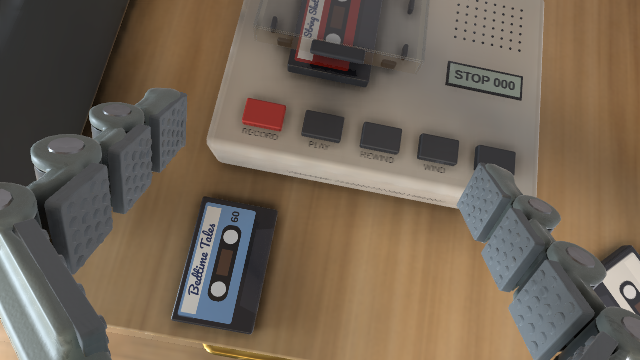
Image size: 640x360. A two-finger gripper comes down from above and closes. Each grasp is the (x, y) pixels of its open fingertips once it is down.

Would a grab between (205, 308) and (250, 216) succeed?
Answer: No

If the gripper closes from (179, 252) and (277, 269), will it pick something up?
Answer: Yes

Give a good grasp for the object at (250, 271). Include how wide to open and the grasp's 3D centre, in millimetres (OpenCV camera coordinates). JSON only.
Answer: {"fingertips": [[176, 253], [279, 272]], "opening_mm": 86, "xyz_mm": [-76, 68, 304]}

